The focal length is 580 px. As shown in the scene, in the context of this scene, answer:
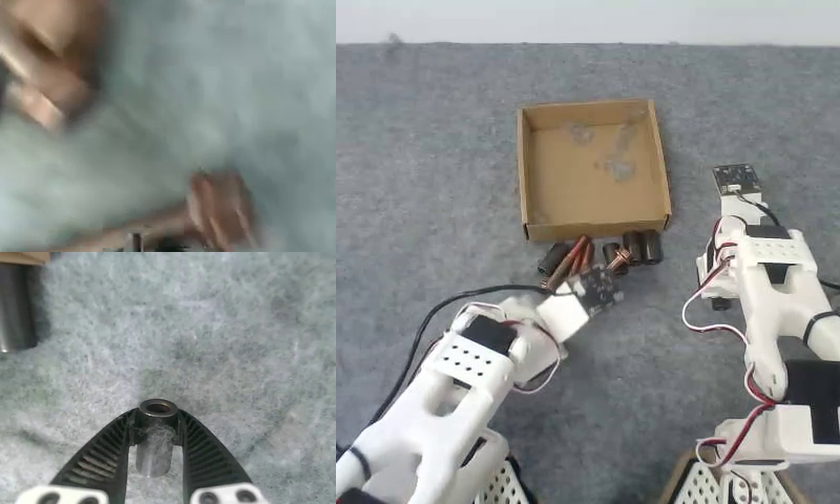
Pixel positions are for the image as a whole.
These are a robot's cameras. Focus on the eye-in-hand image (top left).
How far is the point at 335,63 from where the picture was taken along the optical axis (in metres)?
0.124

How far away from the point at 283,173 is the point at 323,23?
34 mm

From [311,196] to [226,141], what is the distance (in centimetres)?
2.4

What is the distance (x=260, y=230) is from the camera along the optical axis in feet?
0.439

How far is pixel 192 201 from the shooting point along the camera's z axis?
0.427 ft

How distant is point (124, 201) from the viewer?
0.450 feet

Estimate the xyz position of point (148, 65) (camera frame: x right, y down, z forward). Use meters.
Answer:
(-0.004, -0.013, 0.130)

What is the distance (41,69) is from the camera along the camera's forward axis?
4.94 inches

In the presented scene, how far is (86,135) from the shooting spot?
0.135m

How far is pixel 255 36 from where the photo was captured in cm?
12.5

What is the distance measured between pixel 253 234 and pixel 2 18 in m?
0.073

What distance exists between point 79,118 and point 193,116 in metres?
0.027

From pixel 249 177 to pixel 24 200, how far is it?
0.055 metres

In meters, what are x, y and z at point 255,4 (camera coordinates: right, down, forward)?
(0.019, -0.026, 0.124)

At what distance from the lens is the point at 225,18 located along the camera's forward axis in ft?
0.412

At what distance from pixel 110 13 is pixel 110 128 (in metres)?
0.026

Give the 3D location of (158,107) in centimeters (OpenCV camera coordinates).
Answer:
(-0.2, -0.4, 13.1)

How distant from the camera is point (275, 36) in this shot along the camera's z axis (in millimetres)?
125
